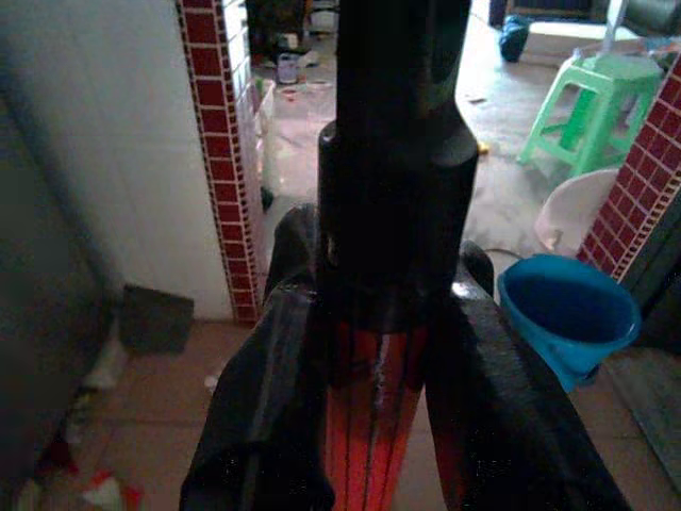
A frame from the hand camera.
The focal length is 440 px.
(1) From pixel 165,118, how far is pixel 210,110 (cm)? Use a full sentence.
Solution: The real-world distance between pixel 165,118 and pixel 210,110 is approximately 8.9 centimetres.
(2) how far between pixel 143,268 and pixel 145,84
Use cm. Use a full sentence.
Solution: A string stretched from pixel 143,268 to pixel 145,84 would measure 46.0 centimetres.
(3) distance pixel 665,293 and pixel 372,357
Use cm. Use a full sentence.
Solution: As the crow flies, pixel 665,293 to pixel 372,357 is 123.7 centimetres.
(4) What's the camera's distance to pixel 210,110 (cm)? Use a full sentence.
Solution: The distance from the camera to pixel 210,110 comes out to 75.5 centimetres.
(5) Find the depth of pixel 372,357. Use cm. Use a full sentence.
Solution: The camera is separated from pixel 372,357 by 7.6 centimetres.
